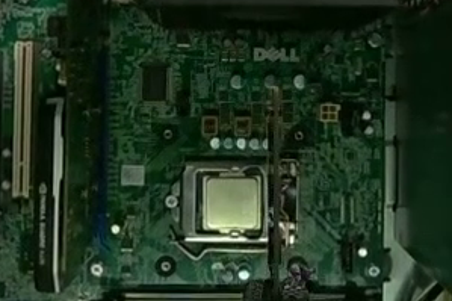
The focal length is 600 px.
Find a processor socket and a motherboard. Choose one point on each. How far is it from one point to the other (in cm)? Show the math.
Processor socket: pixel (226, 191), depth ≈ 33.8 cm
Motherboard: pixel (124, 152), depth ≈ 34.4 cm
Gap across the image ≈ 6.2 cm
Depth gap = 34.4 - 33.8 = 0.6 cm
Total distance = √(gap across the image² + depth gap²) = √(6.2² + 0.6²) = 6.2 cm
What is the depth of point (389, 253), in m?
0.355
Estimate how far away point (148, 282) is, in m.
0.341
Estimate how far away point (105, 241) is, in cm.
33.5
